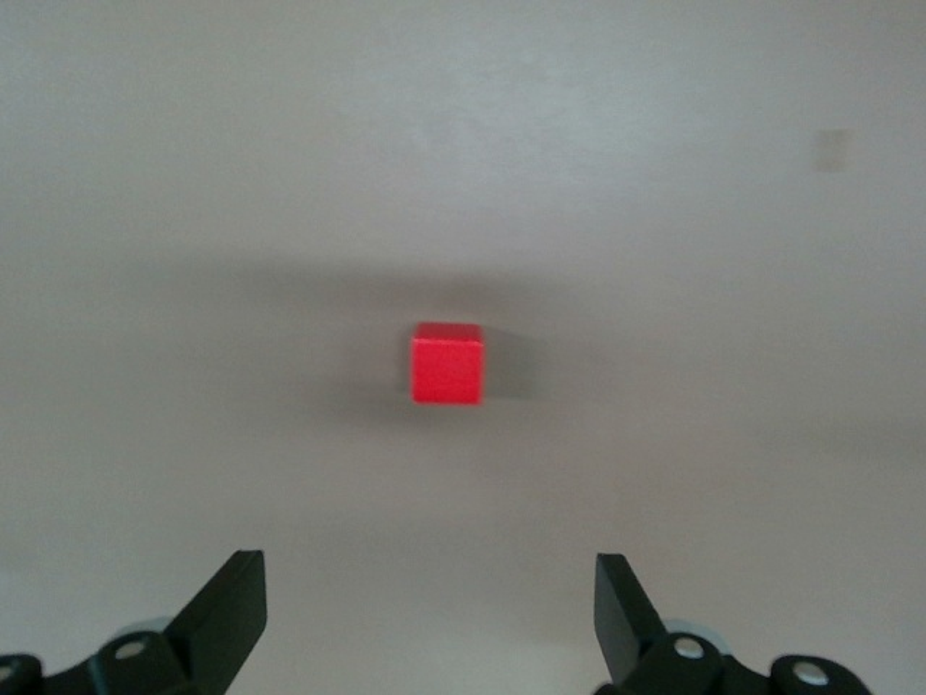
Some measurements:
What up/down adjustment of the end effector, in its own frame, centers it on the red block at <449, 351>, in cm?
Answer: up by 4.4
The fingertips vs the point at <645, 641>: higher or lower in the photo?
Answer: higher
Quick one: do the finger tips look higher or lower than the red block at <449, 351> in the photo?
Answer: lower
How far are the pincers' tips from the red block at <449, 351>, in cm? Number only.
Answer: 23.0
